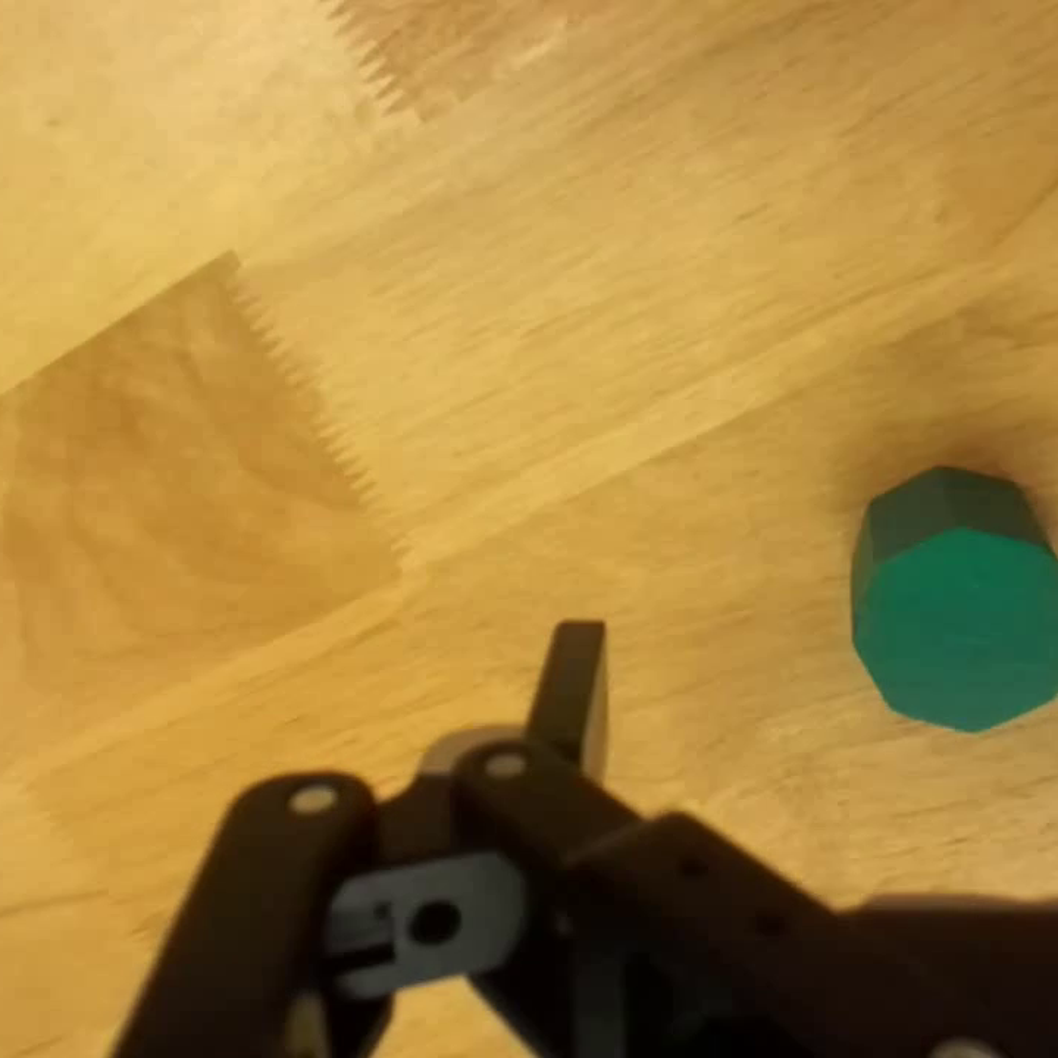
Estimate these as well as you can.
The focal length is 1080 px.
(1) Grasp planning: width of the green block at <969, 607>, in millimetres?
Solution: I'd say 36 millimetres.
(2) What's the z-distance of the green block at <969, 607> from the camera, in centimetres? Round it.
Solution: About 18 centimetres.
